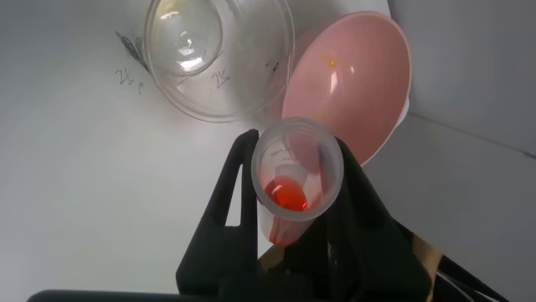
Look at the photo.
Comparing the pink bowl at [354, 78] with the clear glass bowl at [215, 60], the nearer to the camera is the clear glass bowl.
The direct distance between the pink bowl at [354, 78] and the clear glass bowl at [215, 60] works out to 15.3 centimetres.
